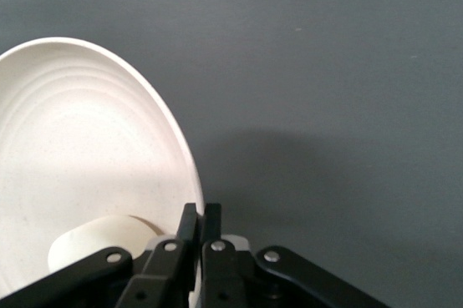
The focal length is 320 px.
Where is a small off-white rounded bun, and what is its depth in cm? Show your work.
Location: (128, 233)
Endpoints: (50, 248), (155, 231)
Size in pixels = √((155 − 50)² + (248 − 231)²) = 106 px
Physical size ≈ 6.4 cm
Depth = focal length × physical size ÷ size in pixels = 320 × 6.4 ÷ 106 = 19.3 cm
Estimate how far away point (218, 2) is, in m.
0.351
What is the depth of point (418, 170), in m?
0.295
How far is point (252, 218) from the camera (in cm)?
34.8
